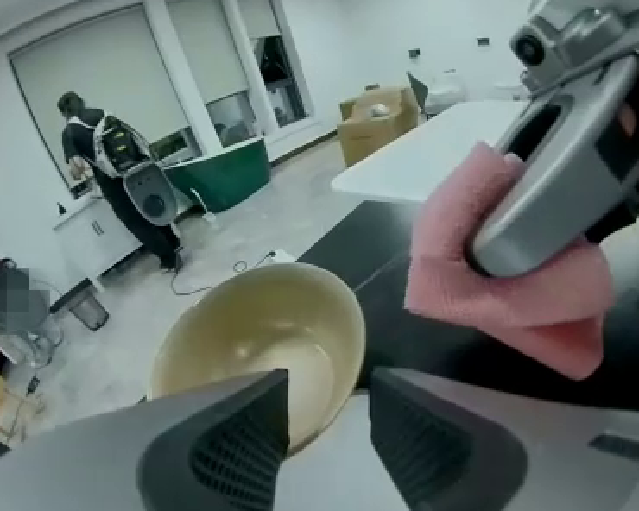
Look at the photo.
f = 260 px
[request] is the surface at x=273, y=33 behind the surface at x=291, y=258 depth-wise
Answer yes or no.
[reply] Yes
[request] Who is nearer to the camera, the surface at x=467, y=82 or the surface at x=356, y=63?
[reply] The surface at x=467, y=82
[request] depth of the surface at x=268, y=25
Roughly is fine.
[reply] ~3.0 meters
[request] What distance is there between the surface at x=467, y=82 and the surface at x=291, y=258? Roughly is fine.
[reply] ~4.1 meters
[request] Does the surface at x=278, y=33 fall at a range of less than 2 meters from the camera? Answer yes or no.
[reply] No
